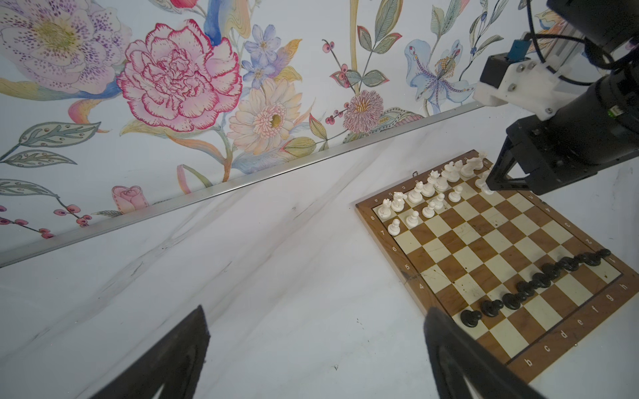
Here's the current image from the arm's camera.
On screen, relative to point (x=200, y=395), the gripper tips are higher.
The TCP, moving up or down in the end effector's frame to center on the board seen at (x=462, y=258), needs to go 0.106 m down.
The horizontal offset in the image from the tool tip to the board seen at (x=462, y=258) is 0.186 m to the right.
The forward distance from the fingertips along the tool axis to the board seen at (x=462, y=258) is 0.154 m.
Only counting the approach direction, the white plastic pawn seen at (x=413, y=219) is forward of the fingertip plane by 0.198 m.
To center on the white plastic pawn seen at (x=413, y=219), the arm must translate right.
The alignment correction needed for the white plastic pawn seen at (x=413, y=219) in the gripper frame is 0.137 m to the right and 0.079 m down.
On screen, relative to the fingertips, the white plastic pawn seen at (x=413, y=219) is higher.
